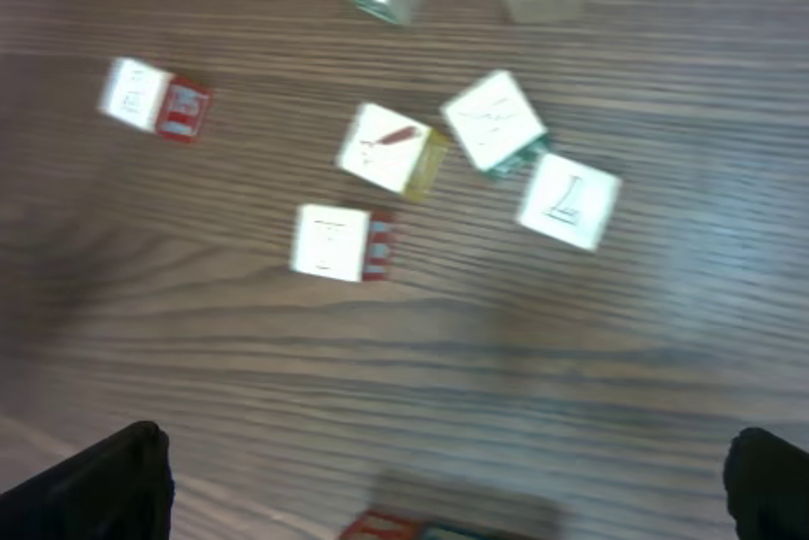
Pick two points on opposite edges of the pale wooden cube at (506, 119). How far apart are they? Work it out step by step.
True size ≈ 3.1 cm
Endpoints: (463, 147), (530, 104)
Size in pixels = √((530 − 463)² + (147 − 104)²) = 80 px
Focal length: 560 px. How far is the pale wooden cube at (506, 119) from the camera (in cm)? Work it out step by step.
Depth = focal length × true size / size in pixels = 560 × 3.1 / 80 = 21.7 cm
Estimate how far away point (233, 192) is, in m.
0.286
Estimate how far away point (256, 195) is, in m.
0.282
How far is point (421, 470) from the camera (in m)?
0.253
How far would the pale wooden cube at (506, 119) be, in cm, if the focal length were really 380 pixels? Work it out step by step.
Depth = focal length × true size / size in pixels = 380 × 3.1 / 80 = 14.7 cm
